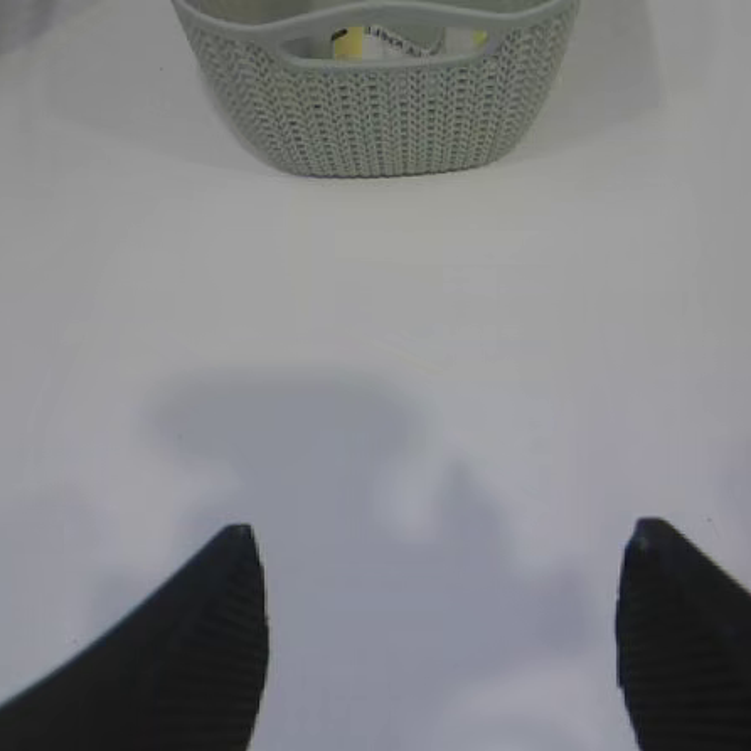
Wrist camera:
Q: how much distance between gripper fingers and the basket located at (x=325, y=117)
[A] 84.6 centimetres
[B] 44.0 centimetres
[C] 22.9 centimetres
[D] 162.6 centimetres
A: [C]
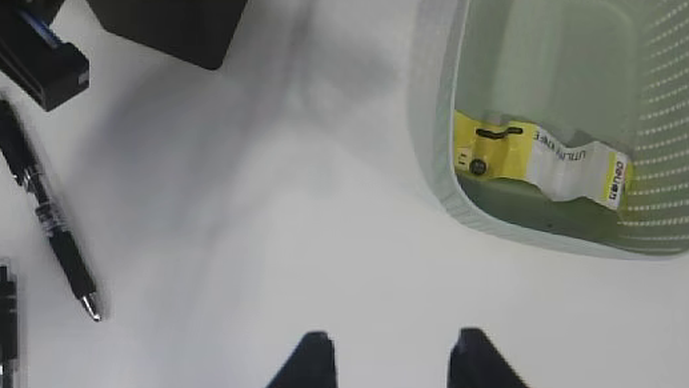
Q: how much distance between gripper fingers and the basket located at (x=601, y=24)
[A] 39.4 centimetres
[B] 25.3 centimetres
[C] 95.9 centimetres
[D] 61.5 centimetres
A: [A]
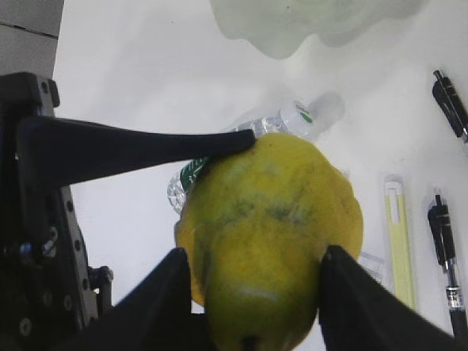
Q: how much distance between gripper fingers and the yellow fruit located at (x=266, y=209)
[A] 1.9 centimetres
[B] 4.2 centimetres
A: [A]
